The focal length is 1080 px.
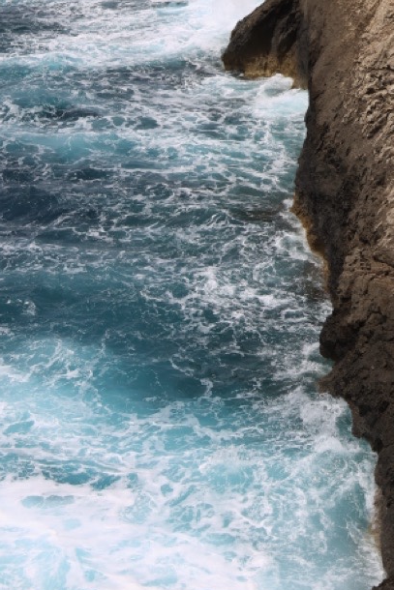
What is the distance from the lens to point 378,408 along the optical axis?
1775 cm

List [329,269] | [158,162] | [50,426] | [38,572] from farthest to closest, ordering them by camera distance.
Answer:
[158,162], [329,269], [50,426], [38,572]

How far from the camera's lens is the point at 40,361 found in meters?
20.9

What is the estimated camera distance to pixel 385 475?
16783 mm

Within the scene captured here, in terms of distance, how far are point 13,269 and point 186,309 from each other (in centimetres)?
423

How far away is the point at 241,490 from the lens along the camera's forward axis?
17.7 metres

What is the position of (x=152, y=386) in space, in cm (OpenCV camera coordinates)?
(-84, 171, 2035)

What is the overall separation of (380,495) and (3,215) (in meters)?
12.9

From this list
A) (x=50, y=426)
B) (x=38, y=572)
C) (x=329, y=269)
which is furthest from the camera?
(x=329, y=269)

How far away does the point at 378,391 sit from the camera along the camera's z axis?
17.8 m

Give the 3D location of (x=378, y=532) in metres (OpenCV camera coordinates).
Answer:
(2.77, 3.62, 16.80)

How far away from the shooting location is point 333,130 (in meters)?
23.1

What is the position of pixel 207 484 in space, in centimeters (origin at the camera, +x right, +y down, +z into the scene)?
(17, 309, 1789)

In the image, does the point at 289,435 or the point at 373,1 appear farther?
the point at 373,1

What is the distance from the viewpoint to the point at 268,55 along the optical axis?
33036 mm

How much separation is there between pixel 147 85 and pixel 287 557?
1953cm

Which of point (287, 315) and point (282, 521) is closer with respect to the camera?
point (282, 521)

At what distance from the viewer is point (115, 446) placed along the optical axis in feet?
61.8

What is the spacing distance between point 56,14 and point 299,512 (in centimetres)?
2636

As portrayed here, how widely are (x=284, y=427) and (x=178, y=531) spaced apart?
10.0ft

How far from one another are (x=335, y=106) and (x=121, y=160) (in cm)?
733

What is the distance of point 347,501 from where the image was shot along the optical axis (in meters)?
17.4
